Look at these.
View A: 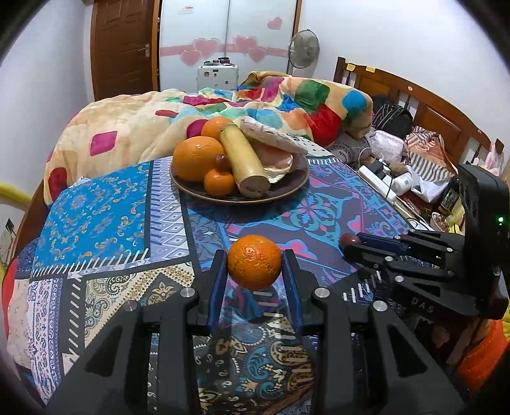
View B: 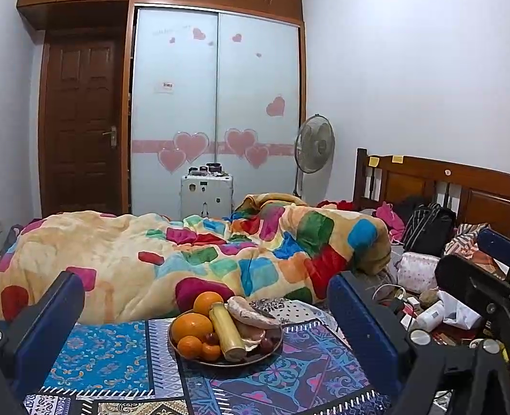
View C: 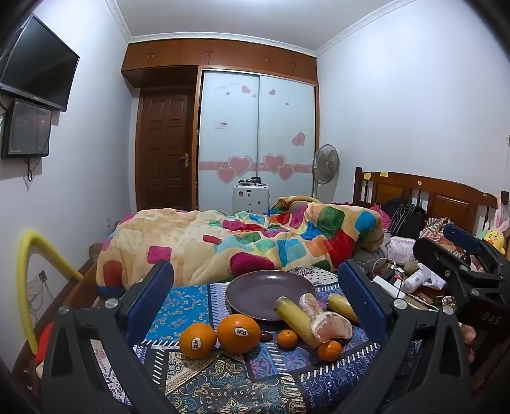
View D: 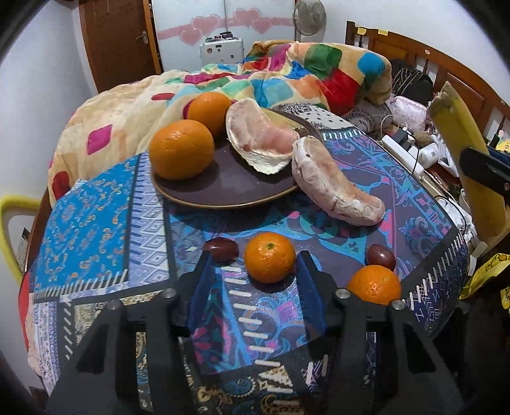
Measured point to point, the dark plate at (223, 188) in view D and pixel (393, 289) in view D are sixteen centimetres apart.
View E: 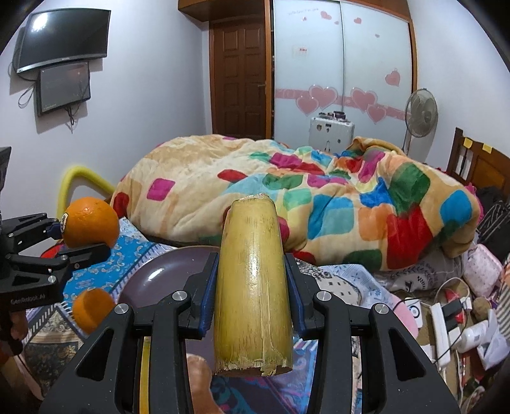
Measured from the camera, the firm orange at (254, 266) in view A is eleven centimetres away.
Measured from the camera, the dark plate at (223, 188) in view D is eighteen centimetres away.
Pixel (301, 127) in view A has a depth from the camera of sixty centimetres.
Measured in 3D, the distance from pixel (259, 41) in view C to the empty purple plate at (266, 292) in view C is two hundred seventy-four centimetres.
